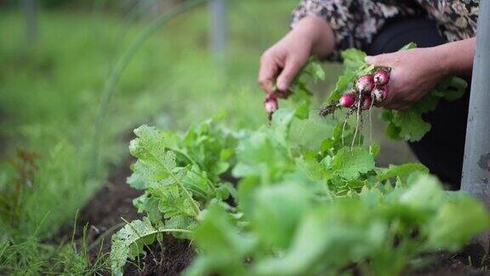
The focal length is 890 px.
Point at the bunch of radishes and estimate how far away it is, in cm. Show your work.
Pixel: (367, 91)
Opposite edges: (337, 106), (389, 76)
Apparent size = sqrt((389 - 337)^2 + (106 - 76)^2) = 60 px
Actual size: about 11.0 cm
Depth = focal length * actual size / apparent size = 890 * 11.0 / 60 = 163.2 cm
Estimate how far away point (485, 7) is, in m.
1.547
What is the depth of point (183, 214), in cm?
166.1
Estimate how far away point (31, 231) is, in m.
1.998
